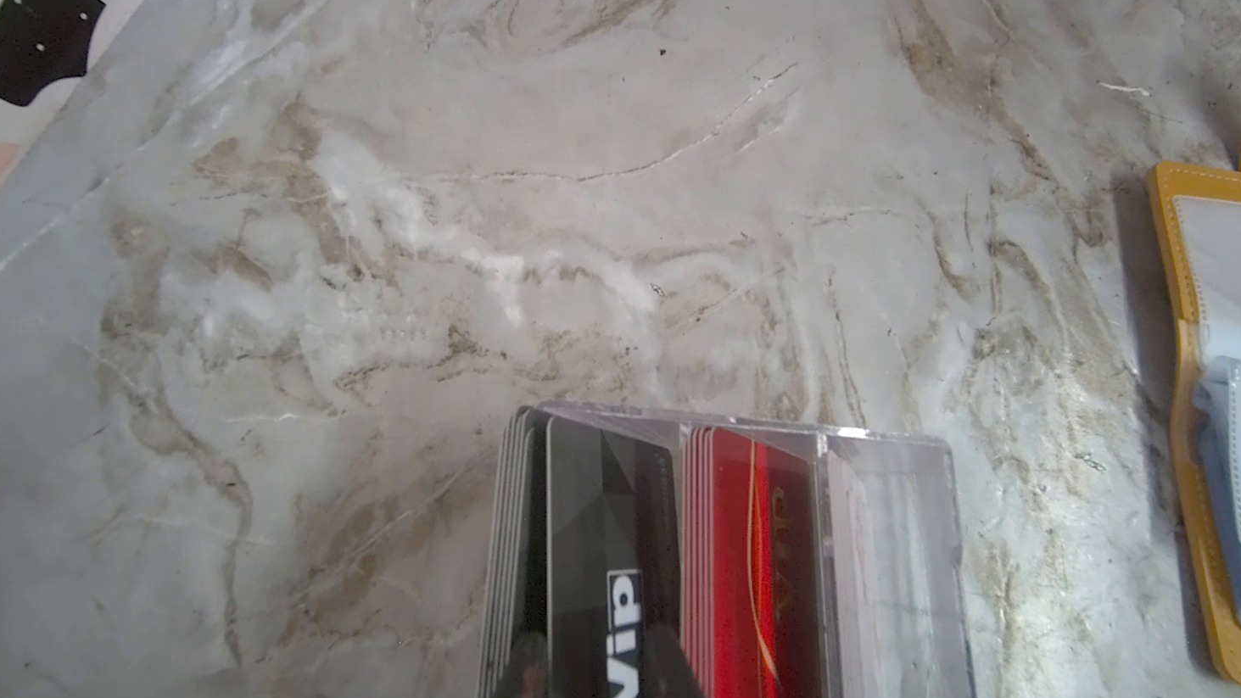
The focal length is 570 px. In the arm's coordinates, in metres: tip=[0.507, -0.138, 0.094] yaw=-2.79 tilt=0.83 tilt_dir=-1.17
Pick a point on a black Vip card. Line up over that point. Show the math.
Black Vip card: pixel (619, 513)
Going straight down, the gripper lands at: (595, 662)
Offset right in the image ~ 0.005 m
Offset up in the image ~ 0.026 m
Image right, in the arm's axes = (cos(yaw), sin(yaw)) = (cos(-2.79), sin(-2.79)) = (-0.939, -0.344)
Image up, in the arm's axes = (-sin(yaw), cos(yaw)) = (0.344, -0.939)
Move = offset right * image right + offset up * image up = 0.005 * (-0.939, -0.344) + 0.026 * (0.344, -0.939) = (0.004, -0.026) m
Goal = tip + move = (0.507, -0.138) + (0.004, -0.026) = (0.511, -0.164) m
Distance to move = sqrt(0.004**2 + (-0.026)**2) = 0.026 m
Lined up already (within 0.02 m)? 0.026 >= 0.02, so no
